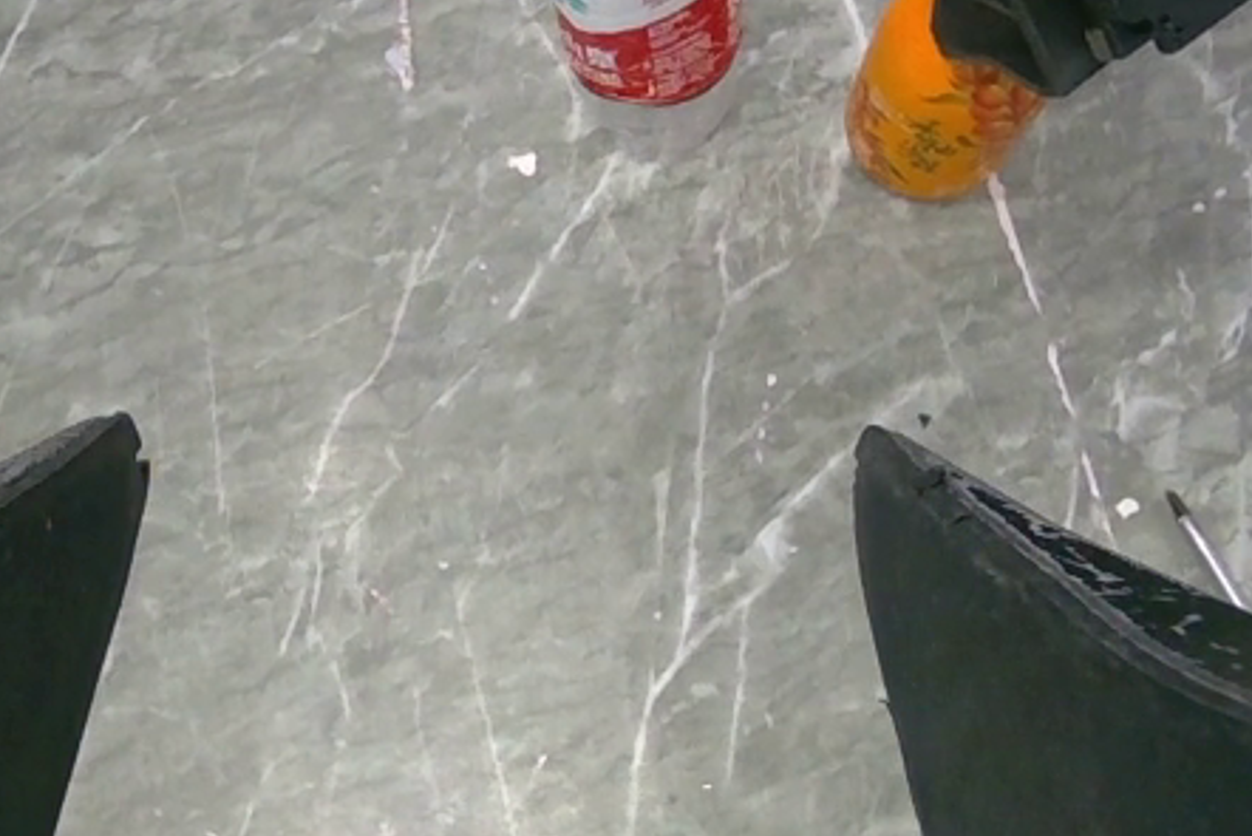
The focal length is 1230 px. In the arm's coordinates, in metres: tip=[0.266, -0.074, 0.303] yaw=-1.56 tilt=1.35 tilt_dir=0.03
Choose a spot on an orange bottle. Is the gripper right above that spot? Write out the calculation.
Orange bottle: at (936, 114)
Spot straight below the gripper: (628, 746)
Gap right in the picture ≈ 0.111 m
Gap up in the picture ≈ 0.188 m
Picture right, in the arm's axes = (cos(yaw), sin(yaw)) = (cos(-1.56), sin(-1.56)) = (0.011, -1.000)
Picture up, in the arm's axes = (-sin(yaw), cos(yaw)) = (1.000, 0.011)
Move = gap right · picture right + gap up · picture up = 0.111 · (0.011, -1.000) + 0.188 · (1.000, 0.011) = (0.189, -0.109) m
Goal = tip + move = (0.266, -0.074) + (0.189, -0.109) = (0.455, -0.183) m
Distance to move = √(0.189² + (-0.109)²) = 0.218 m
Lined up (within 0.02 m)? 0.218 ≥ 0.02, so no
